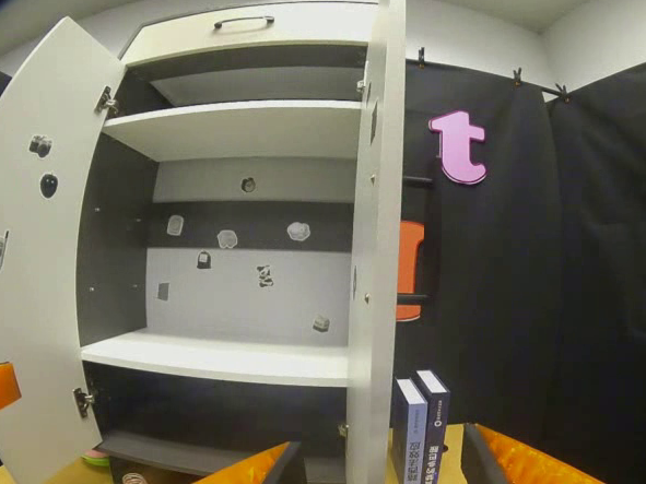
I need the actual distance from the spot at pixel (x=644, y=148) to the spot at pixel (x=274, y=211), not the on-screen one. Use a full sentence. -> Measured in 3D, the distance from the spot at pixel (x=644, y=148) to the spot at pixel (x=274, y=211) is 109.5 centimeters.
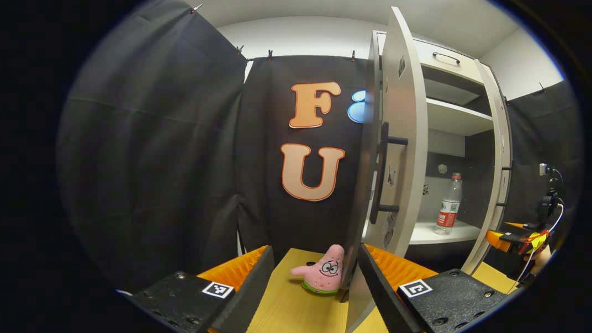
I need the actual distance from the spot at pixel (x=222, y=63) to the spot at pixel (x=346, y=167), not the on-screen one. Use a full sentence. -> Measured in 3D, the distance from the spot at pixel (x=222, y=63) to the spot at pixel (x=346, y=167) is 90.7 centimeters.
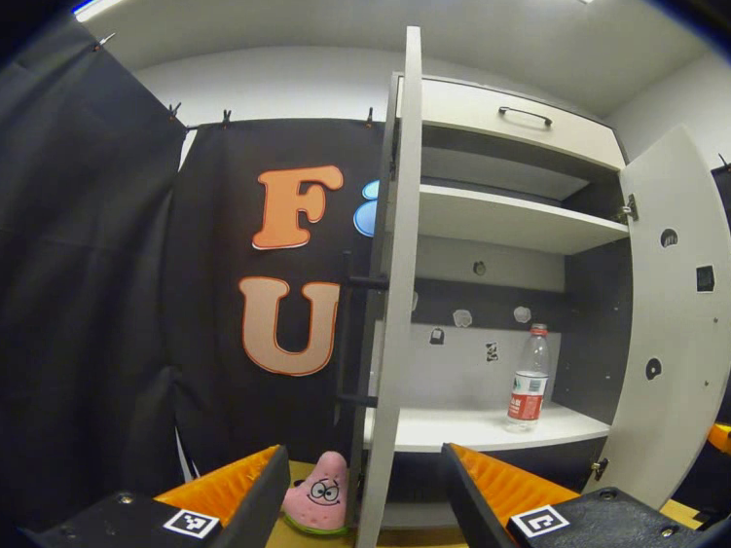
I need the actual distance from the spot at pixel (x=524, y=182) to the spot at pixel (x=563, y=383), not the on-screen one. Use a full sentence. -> Measured in 3D, the distance from the spot at pixel (x=524, y=182) to the spot at pixel (x=563, y=383) is 58.8 centimeters.
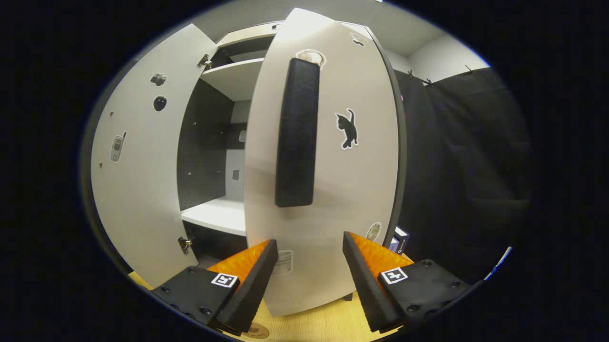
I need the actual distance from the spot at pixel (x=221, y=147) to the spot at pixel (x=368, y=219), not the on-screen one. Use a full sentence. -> Measured in 3D, the distance from the spot at pixel (x=221, y=147) to the spot at pixel (x=368, y=219) is 56.1 centimeters.
